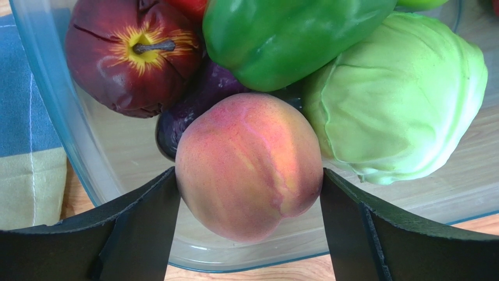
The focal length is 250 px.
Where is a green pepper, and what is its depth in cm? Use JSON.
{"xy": [274, 39], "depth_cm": 10.9}
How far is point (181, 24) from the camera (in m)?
0.12
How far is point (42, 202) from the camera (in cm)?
19.3
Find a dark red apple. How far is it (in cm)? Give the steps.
Position in the image: (134, 50)
Endpoints: (66, 58), (201, 58)
Apparent size = 201 − 66 = 135 px
True size ≈ 6.3 cm
Distance from the camera = focal length × true size / apparent size = 250 × 6.3 / 135 = 11.7 cm
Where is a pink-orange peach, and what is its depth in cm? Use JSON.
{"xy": [248, 163], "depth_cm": 10.9}
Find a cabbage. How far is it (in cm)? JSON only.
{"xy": [394, 96], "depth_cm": 11.7}
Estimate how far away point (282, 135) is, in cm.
11.4
